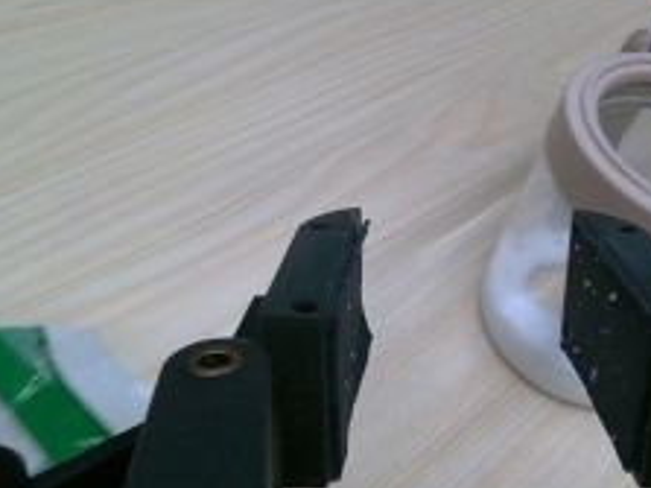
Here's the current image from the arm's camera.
Given the point at (585,302) and the point at (150,100), return the one closer to the camera.
The point at (585,302)
Does the camera see the point at (141,217) at a greater distance than the point at (83,48)?
No
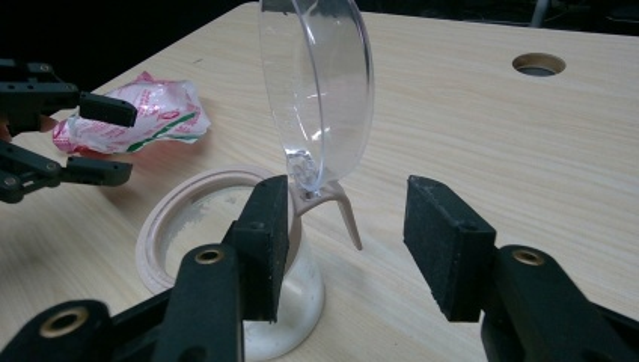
Given the point at (389,332) and the point at (285,201), return the one closer to the camera.
The point at (285,201)
Does the camera see the point at (148,38) at a greater distance than the point at (77,296)?
Yes
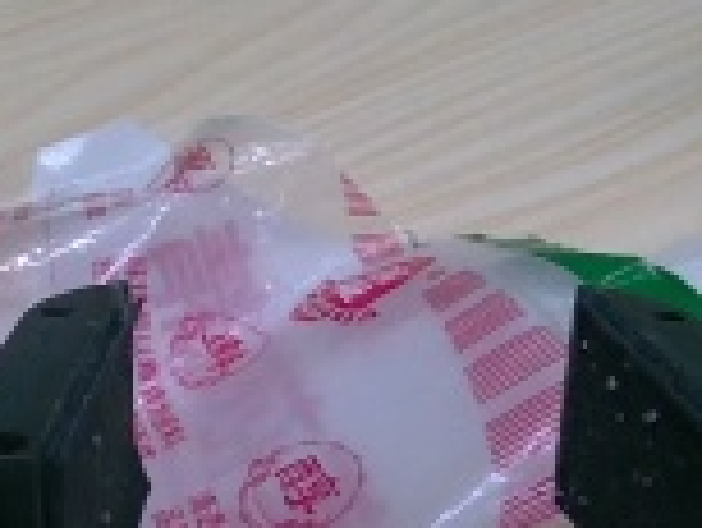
Given the point at (71,112) and the point at (199,236), return the one closer to the camera.
The point at (199,236)
Does the camera see the point at (649,66) at a greater distance than the point at (337,479)?
Yes
